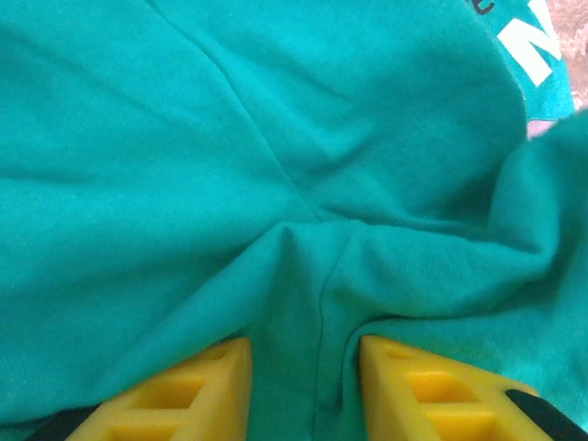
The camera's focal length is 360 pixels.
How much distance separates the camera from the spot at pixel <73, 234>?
roughly 6.6 centimetres
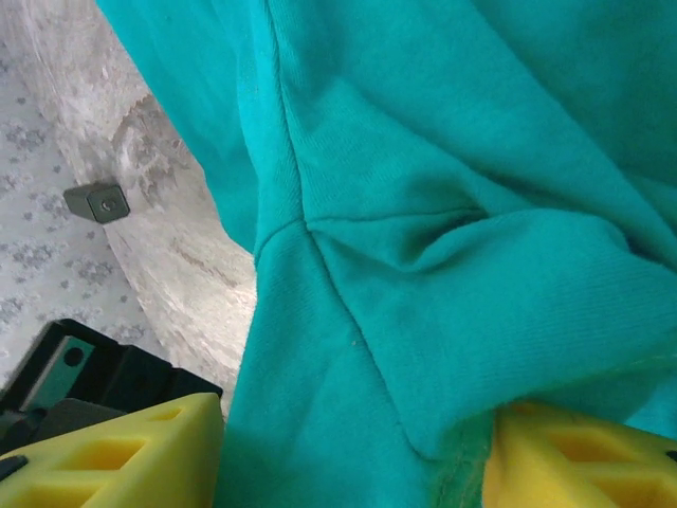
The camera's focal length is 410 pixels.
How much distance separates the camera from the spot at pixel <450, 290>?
roughly 7.4 centimetres
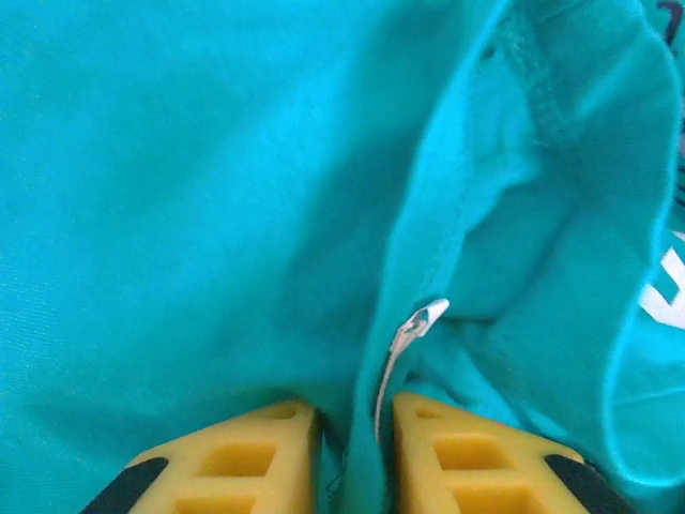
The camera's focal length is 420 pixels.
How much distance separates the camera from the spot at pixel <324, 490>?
roughly 8.3 centimetres
